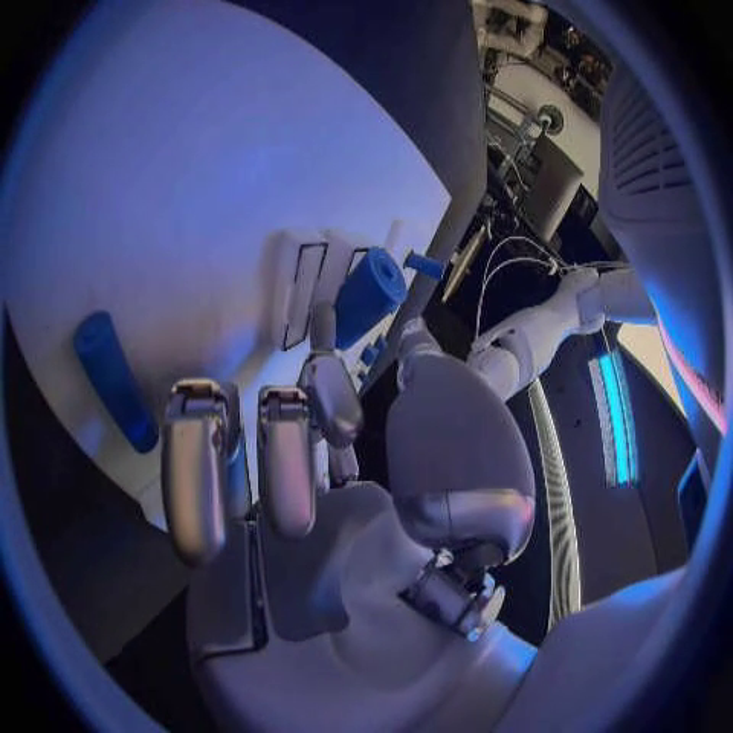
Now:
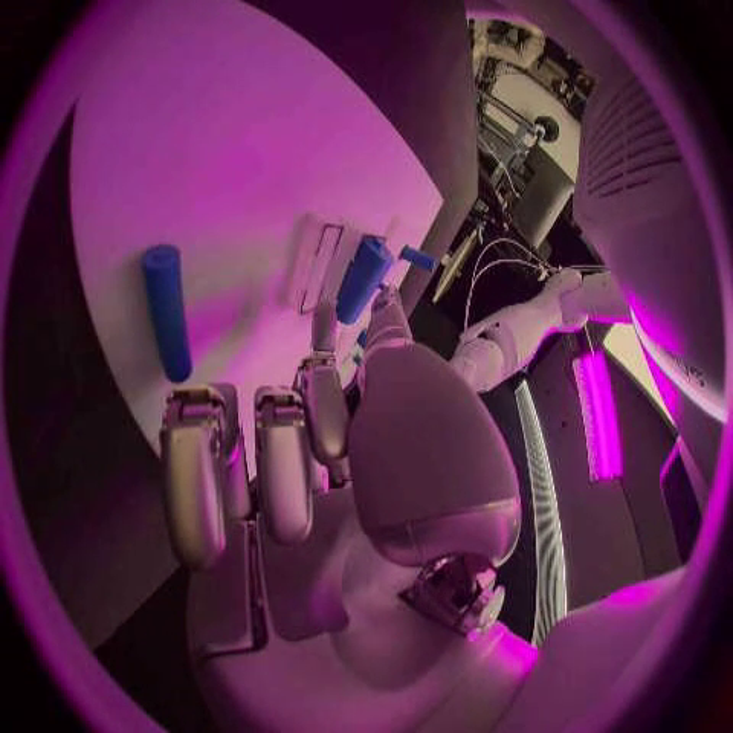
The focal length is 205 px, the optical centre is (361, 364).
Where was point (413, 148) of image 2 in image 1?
[413, 141]
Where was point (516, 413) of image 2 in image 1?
[530, 413]
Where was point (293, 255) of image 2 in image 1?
[270, 285]
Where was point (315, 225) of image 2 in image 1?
[291, 247]
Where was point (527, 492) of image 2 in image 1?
[540, 489]
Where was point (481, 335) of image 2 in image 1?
[495, 343]
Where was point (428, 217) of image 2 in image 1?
[435, 218]
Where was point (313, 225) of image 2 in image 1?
[289, 247]
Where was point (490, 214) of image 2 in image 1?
[500, 209]
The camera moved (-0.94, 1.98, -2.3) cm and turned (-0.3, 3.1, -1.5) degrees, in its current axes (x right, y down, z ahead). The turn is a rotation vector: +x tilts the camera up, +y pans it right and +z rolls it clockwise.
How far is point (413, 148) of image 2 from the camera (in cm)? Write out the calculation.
Match in image 1: (413, 141)
Lens distortion: too large to triangulate
Depth ≈ 14.0 cm
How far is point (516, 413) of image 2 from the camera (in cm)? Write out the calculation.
Match in image 1: (530, 413)
Lens distortion: too large to triangulate
Depth ≈ 235.1 cm
